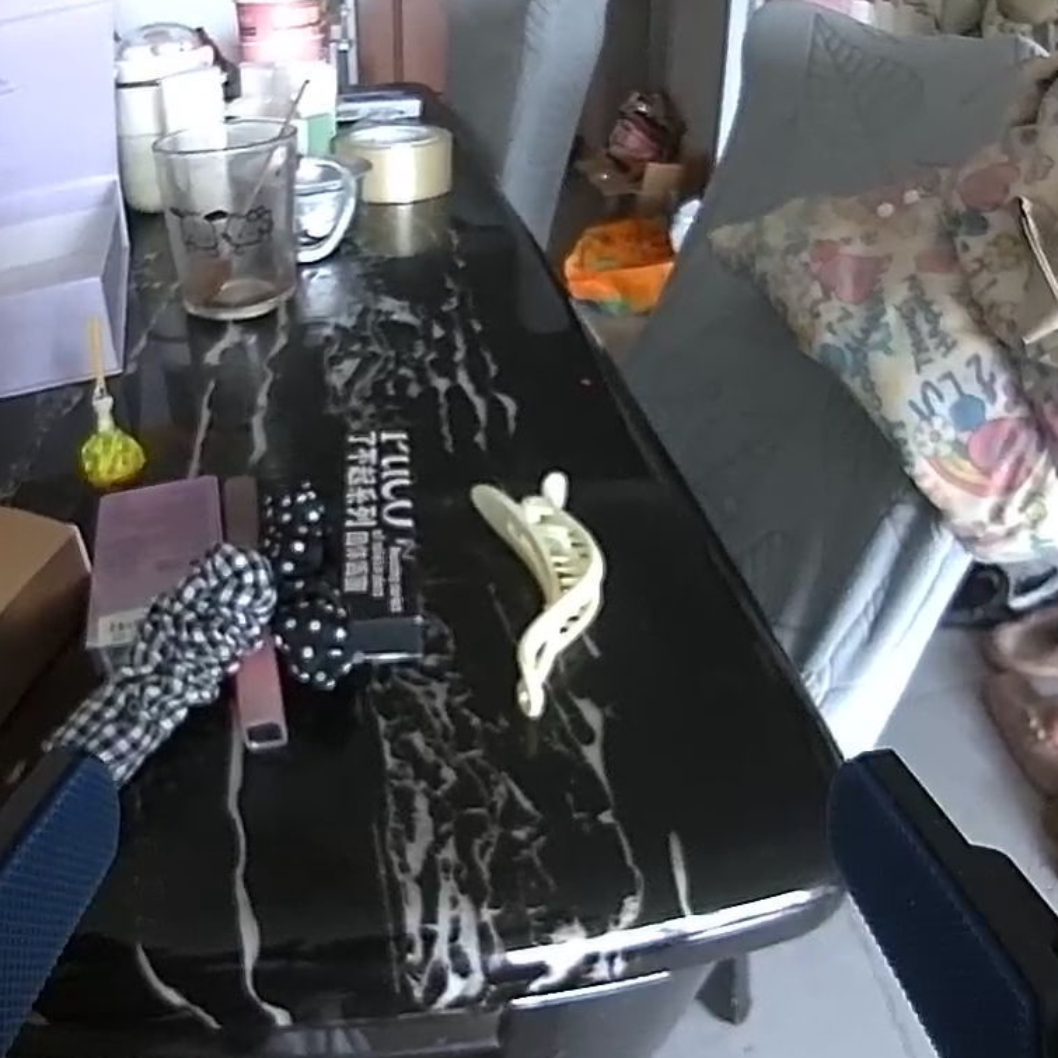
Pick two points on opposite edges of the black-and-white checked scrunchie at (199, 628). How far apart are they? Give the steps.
Real span ≈ 3.1 cm
Edges: (135, 636), (213, 699)
Span in the image = √((213 − 135)² + (699 − 636)²) = 100 px
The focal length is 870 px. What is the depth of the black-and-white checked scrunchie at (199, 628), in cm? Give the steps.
Depth = focal length × real span / span in the image = 870 × 3.1 / 100 = 27.0 cm
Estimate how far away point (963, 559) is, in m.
0.41
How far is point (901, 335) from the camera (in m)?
0.37
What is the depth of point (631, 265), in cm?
219.0
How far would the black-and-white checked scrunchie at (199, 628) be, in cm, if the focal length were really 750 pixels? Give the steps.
Depth = focal length × real span / span in the image = 750 × 3.1 / 100 = 23.2 cm
